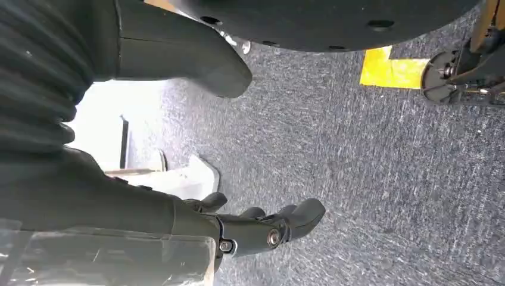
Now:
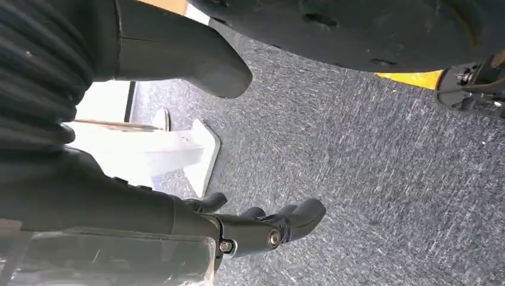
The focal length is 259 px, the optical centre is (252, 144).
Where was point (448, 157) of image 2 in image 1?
[448, 151]
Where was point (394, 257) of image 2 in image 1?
[417, 263]
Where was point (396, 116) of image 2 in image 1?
[388, 120]
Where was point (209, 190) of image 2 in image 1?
hidden
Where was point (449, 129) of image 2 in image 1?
[443, 124]
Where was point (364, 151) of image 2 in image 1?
[363, 159]
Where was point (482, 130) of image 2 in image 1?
[475, 119]
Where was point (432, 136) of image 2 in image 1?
[428, 133]
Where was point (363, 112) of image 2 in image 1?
[356, 121]
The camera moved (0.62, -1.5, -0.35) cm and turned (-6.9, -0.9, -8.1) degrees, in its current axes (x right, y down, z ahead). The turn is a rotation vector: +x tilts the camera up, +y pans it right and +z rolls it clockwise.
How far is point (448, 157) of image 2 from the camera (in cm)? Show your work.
In image 1: (448, 151)
Lens distortion: small
Without the rotation = (448, 151) rotated by (6.9, 0.9, 8.1) degrees = (453, 148)
Shift in y = 148 − 157 = -9 px, too small to triangulate
Estimated depth ≈ 43.6 cm
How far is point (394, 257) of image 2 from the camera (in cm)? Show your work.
In image 1: (417, 263)
Lens distortion: small
Without the rotation = (417, 263) rotated by (6.9, 0.9, 8.1) degrees = (399, 249)
Shift in y = 249 − 257 = -8 px, too small to triangulate
Estimated depth ≈ 50.5 cm
